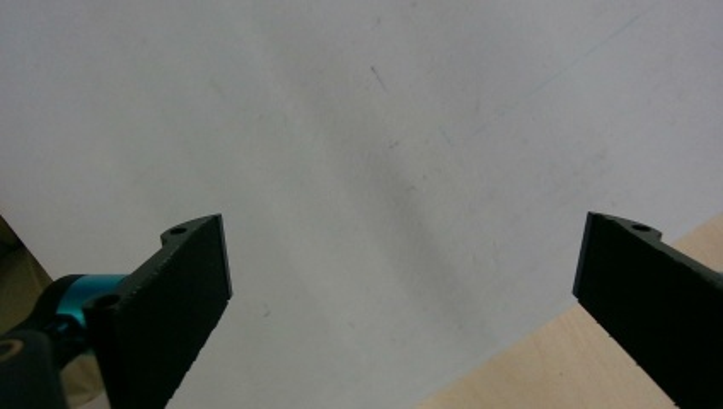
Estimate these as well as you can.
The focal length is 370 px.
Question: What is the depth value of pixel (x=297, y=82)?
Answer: roughly 8.4 inches

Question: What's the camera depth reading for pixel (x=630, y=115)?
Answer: roughly 8.2 inches

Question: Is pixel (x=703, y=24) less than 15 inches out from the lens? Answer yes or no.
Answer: yes

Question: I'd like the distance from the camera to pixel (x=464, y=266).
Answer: roughly 8.7 inches

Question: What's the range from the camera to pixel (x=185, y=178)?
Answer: roughly 8.7 inches

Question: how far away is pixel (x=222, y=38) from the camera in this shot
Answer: roughly 8.3 inches

